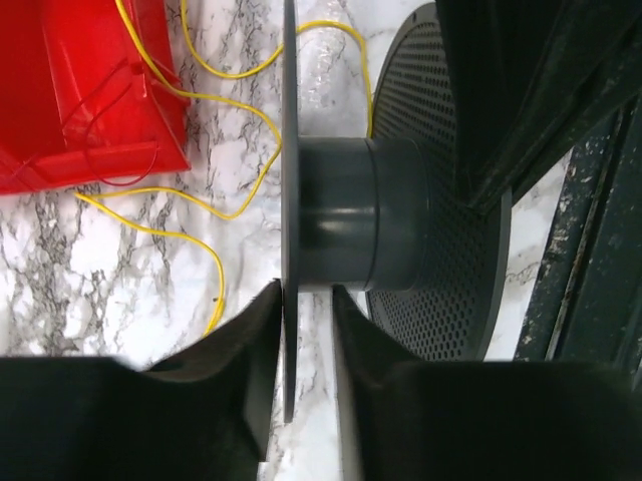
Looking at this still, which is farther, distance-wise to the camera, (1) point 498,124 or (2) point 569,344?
(2) point 569,344

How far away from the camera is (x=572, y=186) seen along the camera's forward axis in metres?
0.317

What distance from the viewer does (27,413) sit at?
31mm

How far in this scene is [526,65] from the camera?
0.092m

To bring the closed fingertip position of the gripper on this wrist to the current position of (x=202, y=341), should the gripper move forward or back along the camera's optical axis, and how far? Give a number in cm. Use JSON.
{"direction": "back", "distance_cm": 5.7}

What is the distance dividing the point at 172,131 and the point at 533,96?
233 mm

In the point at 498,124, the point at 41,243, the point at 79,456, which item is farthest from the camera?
the point at 41,243

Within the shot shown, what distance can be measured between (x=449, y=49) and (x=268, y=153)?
0.211 m

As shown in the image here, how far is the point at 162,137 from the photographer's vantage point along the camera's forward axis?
0.260 m

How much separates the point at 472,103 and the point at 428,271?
0.074m

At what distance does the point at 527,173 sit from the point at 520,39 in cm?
3.6

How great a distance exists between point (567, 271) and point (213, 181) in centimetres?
30.1

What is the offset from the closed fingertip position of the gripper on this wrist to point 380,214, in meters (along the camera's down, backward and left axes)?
(-0.032, -0.021, -0.031)

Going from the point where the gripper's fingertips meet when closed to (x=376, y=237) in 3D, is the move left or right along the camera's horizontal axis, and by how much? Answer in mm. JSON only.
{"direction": "right", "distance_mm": 30}

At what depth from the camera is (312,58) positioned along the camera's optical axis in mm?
300

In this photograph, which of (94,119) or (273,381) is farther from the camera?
(94,119)

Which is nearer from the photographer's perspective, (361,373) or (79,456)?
(79,456)

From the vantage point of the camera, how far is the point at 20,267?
332mm

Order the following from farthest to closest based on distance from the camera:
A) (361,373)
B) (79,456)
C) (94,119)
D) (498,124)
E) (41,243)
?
1. (41,243)
2. (94,119)
3. (498,124)
4. (361,373)
5. (79,456)

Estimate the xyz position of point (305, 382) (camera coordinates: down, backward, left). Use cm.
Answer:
(11.6, -33.1, 1.5)

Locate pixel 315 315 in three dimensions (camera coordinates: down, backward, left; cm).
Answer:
(5.8, -32.4, 0.7)

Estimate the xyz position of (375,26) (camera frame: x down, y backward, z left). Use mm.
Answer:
(-165, -295, -39)

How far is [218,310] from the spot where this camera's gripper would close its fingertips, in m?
0.196

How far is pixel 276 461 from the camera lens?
1.119 ft

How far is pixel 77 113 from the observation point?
12.20 inches

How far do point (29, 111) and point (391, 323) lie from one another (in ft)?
0.965

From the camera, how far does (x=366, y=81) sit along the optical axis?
29.9 centimetres
